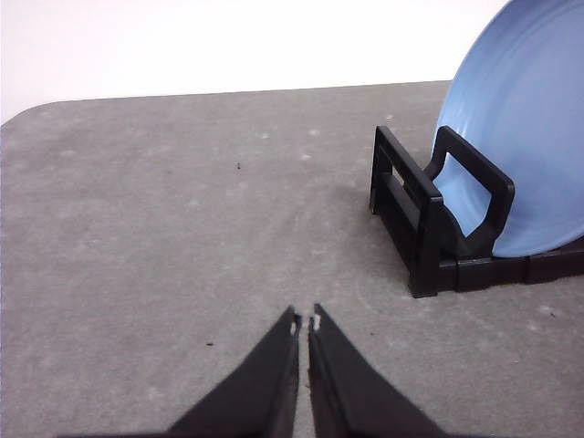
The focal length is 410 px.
depth of the table at <183, 229> (centimetres) = 36.6
distance from camera to the spot at pixel <290, 415> (centimetres) = 9.2
the spot at pixel <151, 44> camera depth (centimetres) = 64.9
range to the spot at pixel <459, 420> (centimetres) = 21.3
